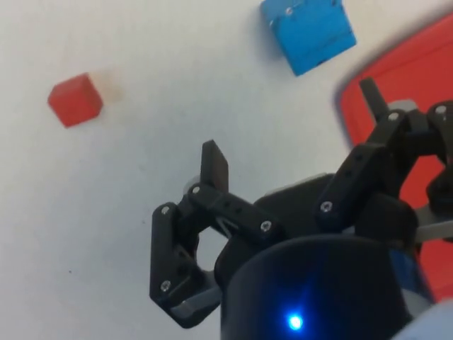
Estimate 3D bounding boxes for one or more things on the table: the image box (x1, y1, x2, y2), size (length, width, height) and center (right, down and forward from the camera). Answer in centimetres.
red cube: [48, 74, 103, 128]; [3.2, 3.0, 2.9]; [-12.4, -6.0, 36.1] cm

